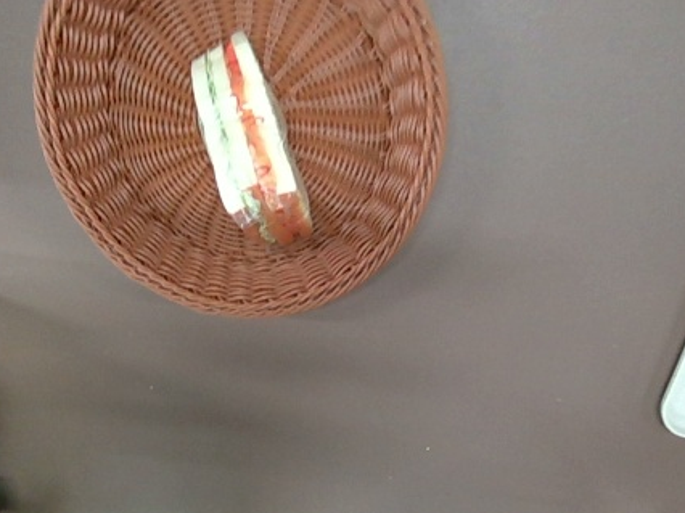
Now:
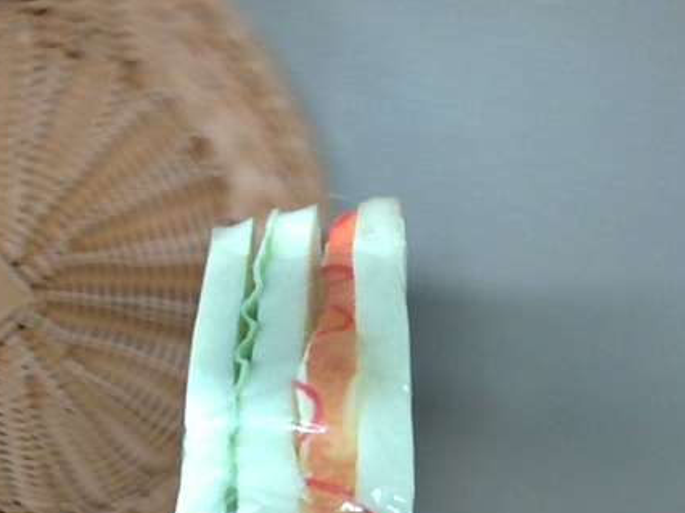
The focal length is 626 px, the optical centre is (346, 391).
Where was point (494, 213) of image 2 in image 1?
[525, 84]
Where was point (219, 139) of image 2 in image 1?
[384, 37]
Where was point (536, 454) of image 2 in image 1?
[539, 229]
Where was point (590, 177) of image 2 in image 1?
[579, 65]
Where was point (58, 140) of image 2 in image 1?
[292, 35]
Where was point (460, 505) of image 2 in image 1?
[495, 260]
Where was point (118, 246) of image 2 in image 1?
[319, 98]
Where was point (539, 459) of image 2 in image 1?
[541, 232]
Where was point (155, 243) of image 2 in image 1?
[340, 97]
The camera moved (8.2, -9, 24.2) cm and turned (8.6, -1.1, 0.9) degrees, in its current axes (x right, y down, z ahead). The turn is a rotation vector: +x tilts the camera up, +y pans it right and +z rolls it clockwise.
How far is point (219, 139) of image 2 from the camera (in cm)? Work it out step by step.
In image 1: (384, 37)
Lens distortion: small
With the camera's turn undone = (384, 37) rotated by (-8.6, 1.1, -0.9) degrees = (389, 151)
Shift in x = 389 - 219 = 170 px
Pixels from centre = 389 - 346 = 43 px
Depth = (focal length * move right - pixels from centre * move ahead) / shift = (626 * 8.2 - 43 * 24.2) / 170 = (5133.2 - 1040.6) / 170 = 4092.6 / 170 = 24.1 cm
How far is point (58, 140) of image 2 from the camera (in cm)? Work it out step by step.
In image 1: (292, 35)
Lens distortion: small
With the camera's turn undone = (292, 35) rotated by (-8.6, 1.1, -0.9) degrees = (303, 151)
Shift in x = 303 - 58 = 245 px
Pixels from centre = 303 - 346 = -43 px
Depth = (focal length * move right - pixels from centre * move ahead) / shift = (626 * 8.2 - (-43) * 24.2) / 245 = (5133.2 - (-1040.6)) / 245 = 6173.8 / 245 = 25.2 cm
